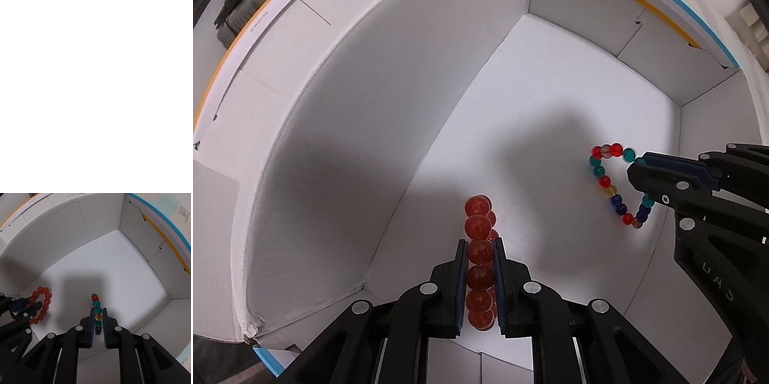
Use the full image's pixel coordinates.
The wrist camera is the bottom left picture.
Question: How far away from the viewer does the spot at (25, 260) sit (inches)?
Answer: 4.9 inches

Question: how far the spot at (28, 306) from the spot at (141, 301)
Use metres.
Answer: 0.207 metres

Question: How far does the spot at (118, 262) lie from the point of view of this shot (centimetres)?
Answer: 18.2 centimetres

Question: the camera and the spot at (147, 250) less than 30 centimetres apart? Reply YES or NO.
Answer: YES

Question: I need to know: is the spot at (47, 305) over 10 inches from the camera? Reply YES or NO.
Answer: NO

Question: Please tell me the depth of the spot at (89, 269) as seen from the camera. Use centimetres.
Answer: 18.3 centimetres

